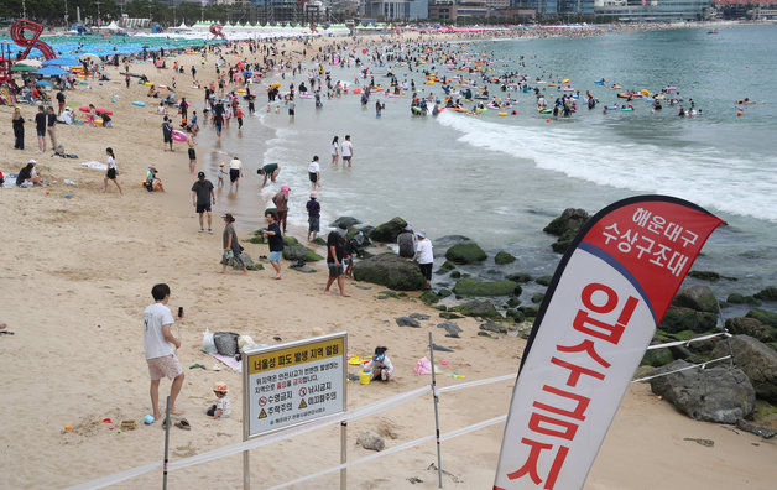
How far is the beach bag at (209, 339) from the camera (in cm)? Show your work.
Opposite edges: (207, 328), (212, 354)
Actual size ≈ 37.7 cm
Size in the image = √((212 - 207)² + (354 - 328)²) = 26 px
Focal length ≈ 720 px
Distance from the camera = focal length · actual size / size in the image = 720 · 37.7 / 26 = 1044.0 cm
